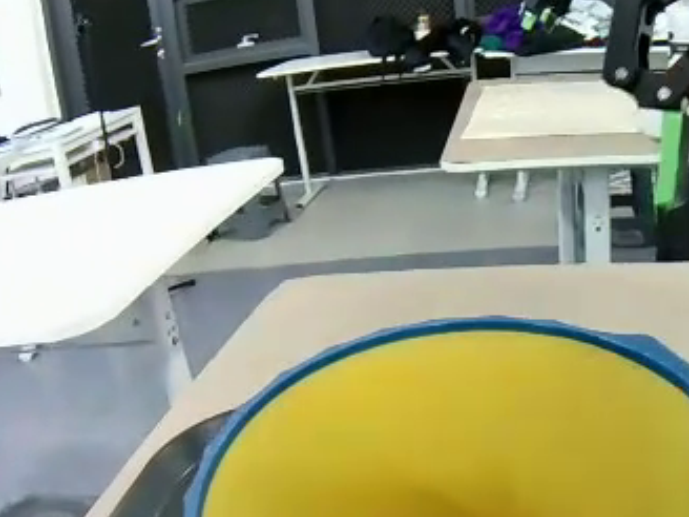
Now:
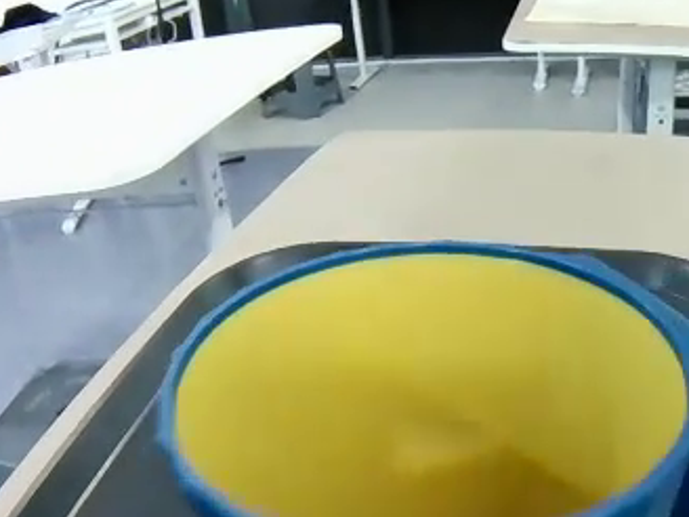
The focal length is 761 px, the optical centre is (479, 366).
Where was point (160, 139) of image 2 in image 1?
[116, 285]
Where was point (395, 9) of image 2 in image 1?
[336, 124]
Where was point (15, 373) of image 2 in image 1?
out of view
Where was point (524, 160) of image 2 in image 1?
[464, 298]
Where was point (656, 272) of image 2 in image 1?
hidden
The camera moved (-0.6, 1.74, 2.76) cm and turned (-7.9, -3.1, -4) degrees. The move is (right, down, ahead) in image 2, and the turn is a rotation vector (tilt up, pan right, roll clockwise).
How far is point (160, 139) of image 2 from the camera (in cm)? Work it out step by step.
Match in image 1: (116, 285)
Lens distortion: too large to triangulate
Depth by eye ≈ 64.7 cm
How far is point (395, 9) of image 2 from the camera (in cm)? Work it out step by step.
Match in image 1: (336, 124)
Lens distortion: too large to triangulate
Depth by eye ≈ 396.4 cm
